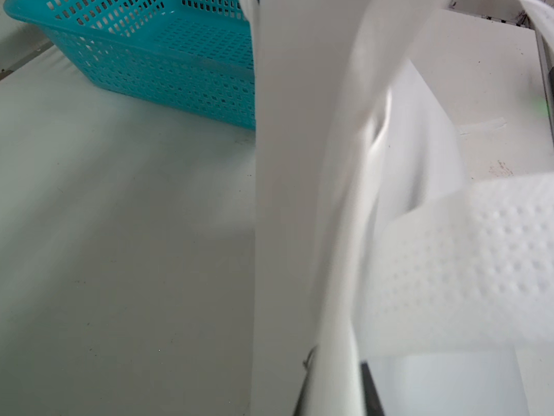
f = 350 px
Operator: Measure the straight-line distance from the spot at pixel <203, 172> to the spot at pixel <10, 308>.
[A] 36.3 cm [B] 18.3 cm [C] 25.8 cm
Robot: [B]
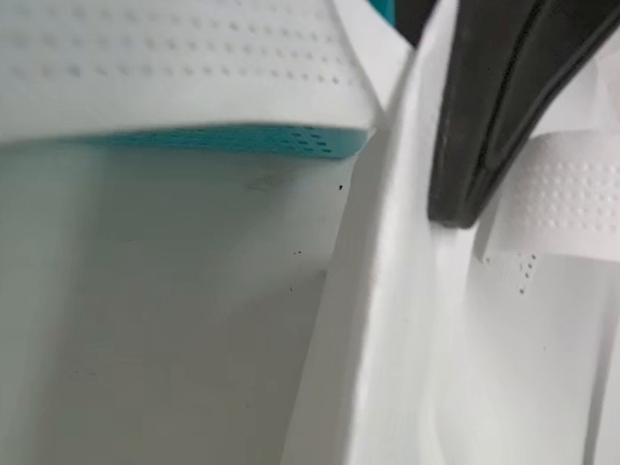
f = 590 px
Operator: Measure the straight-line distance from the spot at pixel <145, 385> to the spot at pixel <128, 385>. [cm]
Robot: 1.0 cm
